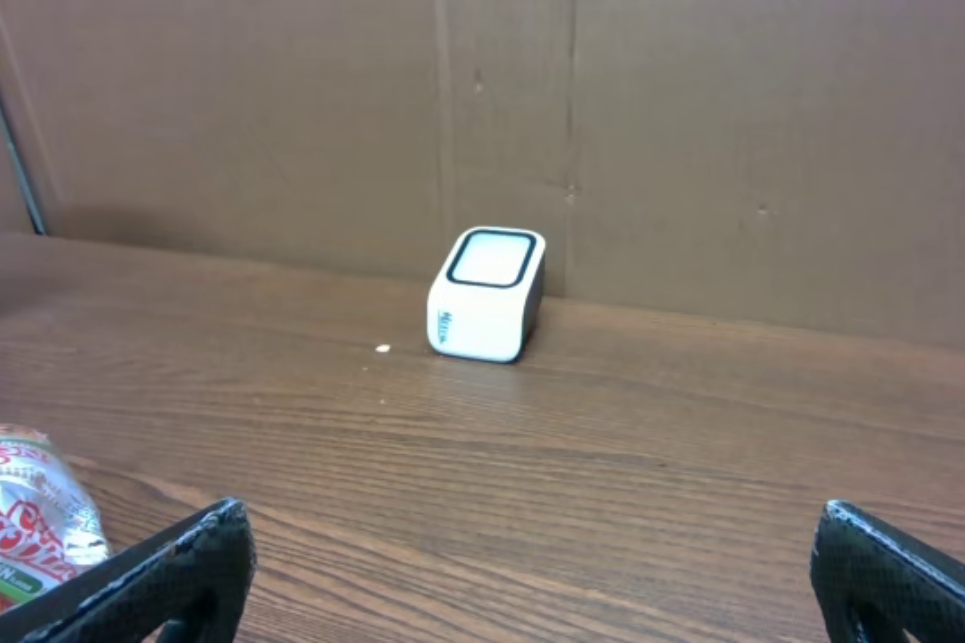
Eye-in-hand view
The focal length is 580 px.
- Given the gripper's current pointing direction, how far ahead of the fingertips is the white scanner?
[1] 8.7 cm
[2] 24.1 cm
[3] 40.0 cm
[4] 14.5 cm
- [3] 40.0 cm
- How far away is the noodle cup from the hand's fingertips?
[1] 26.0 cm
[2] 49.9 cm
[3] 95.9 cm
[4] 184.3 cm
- [1] 26.0 cm
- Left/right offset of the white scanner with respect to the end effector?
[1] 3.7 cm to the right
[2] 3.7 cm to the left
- [2] 3.7 cm to the left
